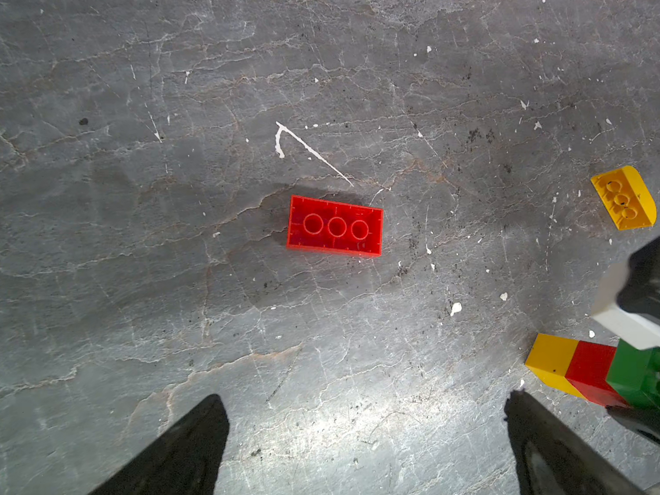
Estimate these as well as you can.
Okay, and how long is the rounded yellow brick at (x=623, y=199)? I need it in m. No need to be exact. Answer: 0.07
Is it the rounded yellow brick at (x=623, y=199) or the loose red brick at (x=335, y=226) that's farther from the camera? Answer: rounded yellow brick
How distant is the loose red brick at (x=335, y=226) from the rounded yellow brick at (x=623, y=199)? I need it in m. No need to be exact. Answer: 0.31
